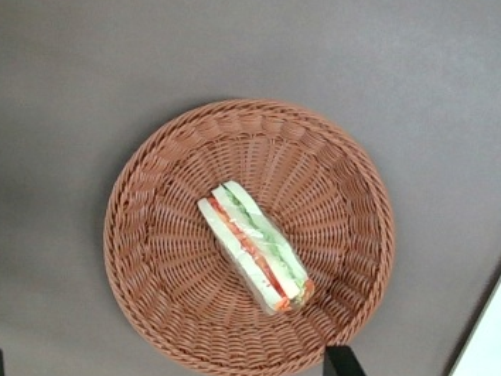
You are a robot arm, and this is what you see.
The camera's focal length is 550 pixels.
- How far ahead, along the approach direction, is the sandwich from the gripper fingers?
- approximately 13.4 inches
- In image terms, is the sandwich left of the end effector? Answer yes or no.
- no
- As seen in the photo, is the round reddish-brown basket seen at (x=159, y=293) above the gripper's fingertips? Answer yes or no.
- yes
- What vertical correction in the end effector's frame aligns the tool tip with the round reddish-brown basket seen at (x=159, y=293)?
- down by 5.8 inches
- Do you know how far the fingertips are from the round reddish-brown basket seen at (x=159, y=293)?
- approximately 17.4 inches
